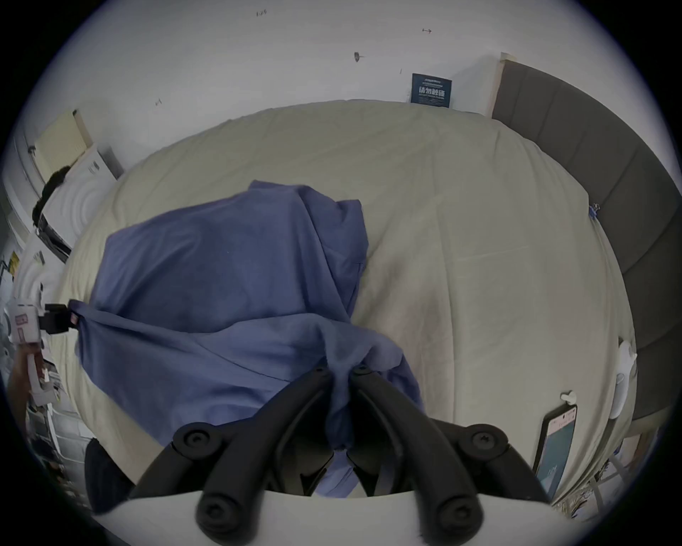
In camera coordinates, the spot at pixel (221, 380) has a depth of 14.6 cm.
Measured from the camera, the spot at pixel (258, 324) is 15.8 cm away.
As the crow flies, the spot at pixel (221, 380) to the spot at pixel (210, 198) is 28.5 cm.
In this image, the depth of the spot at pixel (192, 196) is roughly 29.5 cm.
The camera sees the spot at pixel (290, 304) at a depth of 17.1 cm.
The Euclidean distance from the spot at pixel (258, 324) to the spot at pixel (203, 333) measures 7.3 cm.
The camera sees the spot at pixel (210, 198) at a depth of 28.0 cm.
